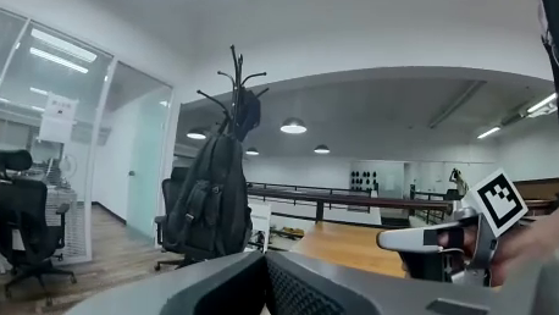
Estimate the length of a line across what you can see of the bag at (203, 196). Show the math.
Physical span ~ 27.7 cm
Edge pixels: (178, 196), (247, 196)
Span in the image = 247 - 178 = 69 px
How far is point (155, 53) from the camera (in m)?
2.10
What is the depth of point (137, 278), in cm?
138.2
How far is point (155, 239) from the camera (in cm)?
223.1
